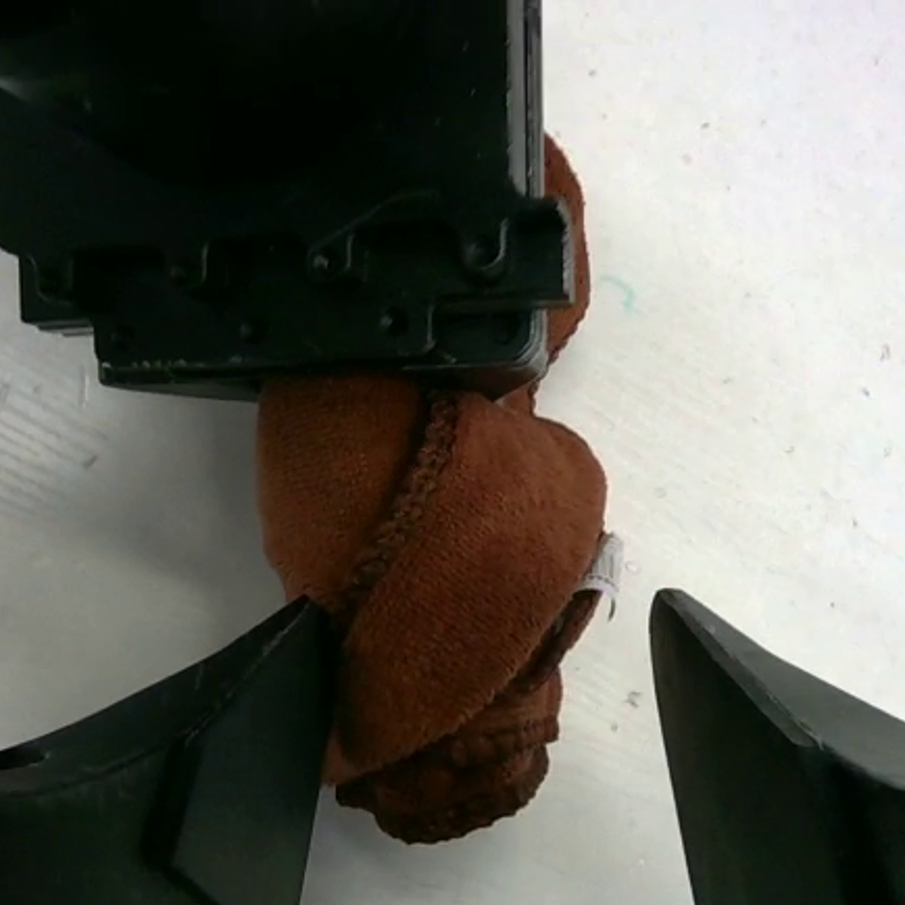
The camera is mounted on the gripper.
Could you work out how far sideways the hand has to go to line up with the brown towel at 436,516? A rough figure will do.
1 cm to the left
